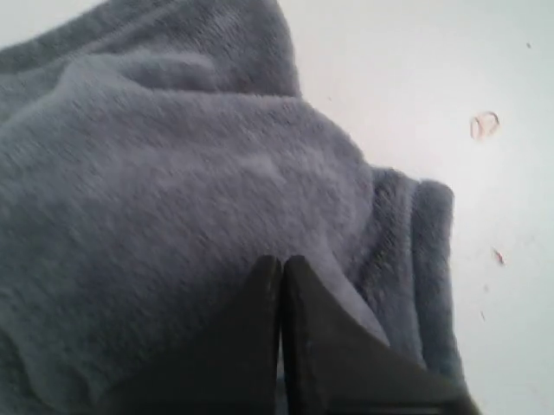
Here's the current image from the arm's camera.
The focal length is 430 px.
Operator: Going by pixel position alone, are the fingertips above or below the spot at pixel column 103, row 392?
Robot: Above
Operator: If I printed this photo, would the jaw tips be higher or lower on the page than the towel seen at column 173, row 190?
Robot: Lower
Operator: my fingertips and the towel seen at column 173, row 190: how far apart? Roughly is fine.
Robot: About 6 centimetres
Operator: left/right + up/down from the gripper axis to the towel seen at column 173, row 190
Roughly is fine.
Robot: 4 centimetres left, then 2 centimetres up
